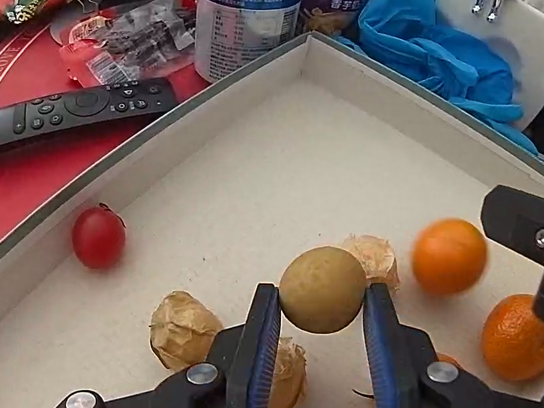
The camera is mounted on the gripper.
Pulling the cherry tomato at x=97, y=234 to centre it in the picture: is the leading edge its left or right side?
Right.
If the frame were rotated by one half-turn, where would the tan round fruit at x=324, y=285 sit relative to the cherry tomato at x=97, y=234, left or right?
Left.
